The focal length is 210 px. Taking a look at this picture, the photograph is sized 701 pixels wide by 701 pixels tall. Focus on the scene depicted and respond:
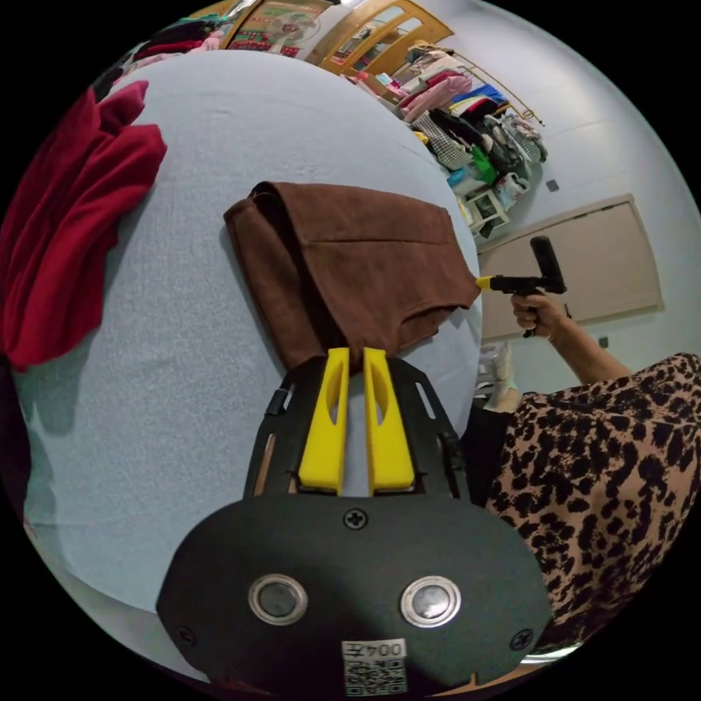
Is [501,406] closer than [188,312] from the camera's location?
No

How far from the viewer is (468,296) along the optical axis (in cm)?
47.7

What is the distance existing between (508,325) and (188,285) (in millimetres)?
3379

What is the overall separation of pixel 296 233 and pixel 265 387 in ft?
0.604

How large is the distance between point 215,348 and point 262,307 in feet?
0.223

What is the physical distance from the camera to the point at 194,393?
0.179 metres

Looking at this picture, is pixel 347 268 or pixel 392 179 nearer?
pixel 347 268

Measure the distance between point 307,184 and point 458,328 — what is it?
437 millimetres

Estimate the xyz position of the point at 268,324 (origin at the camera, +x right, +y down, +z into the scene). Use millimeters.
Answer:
(-90, -29, 221)

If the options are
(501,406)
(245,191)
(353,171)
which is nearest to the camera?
(245,191)

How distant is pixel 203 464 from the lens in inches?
6.65

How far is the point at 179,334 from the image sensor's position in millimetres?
178

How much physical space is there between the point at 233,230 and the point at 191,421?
214mm

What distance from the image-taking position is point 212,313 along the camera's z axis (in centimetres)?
20.1

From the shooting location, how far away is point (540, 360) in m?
2.141

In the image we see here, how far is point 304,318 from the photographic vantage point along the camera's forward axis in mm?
243

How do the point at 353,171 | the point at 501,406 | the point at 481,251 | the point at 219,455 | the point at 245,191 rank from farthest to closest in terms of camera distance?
the point at 481,251 > the point at 501,406 > the point at 353,171 > the point at 245,191 > the point at 219,455

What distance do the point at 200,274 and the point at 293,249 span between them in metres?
0.116

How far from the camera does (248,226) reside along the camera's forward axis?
0.204 meters

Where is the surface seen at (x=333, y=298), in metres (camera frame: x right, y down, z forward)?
(-0.021, -0.064, 0.254)

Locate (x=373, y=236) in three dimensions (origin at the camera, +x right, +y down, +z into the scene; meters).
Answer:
(0.037, -0.187, 0.314)

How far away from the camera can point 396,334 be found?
0.308 meters

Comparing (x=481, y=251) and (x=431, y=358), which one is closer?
(x=431, y=358)
